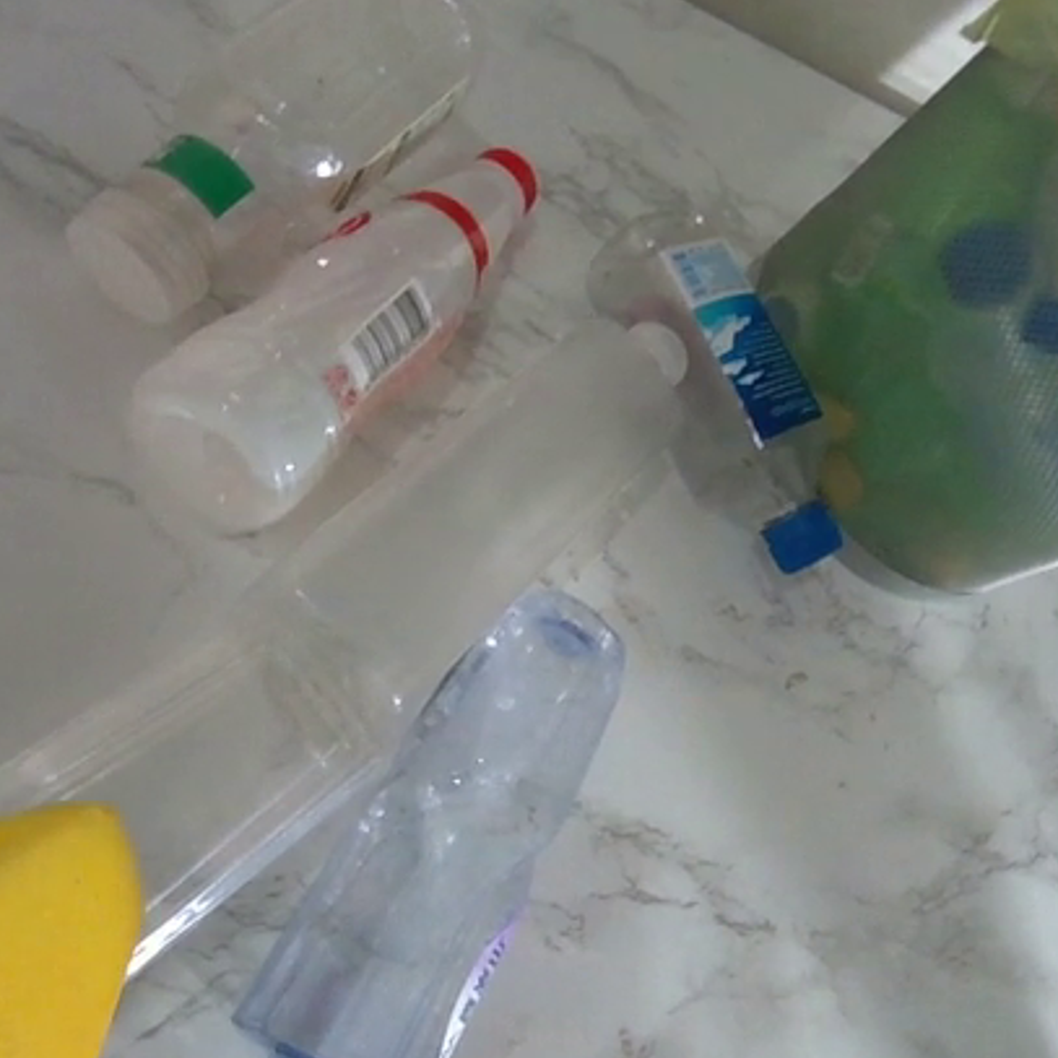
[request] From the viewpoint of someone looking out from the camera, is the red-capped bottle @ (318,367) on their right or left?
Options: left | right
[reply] left
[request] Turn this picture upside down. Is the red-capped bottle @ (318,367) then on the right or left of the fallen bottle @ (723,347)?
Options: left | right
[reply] right
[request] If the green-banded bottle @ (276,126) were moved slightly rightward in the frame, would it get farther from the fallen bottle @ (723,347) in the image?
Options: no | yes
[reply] no
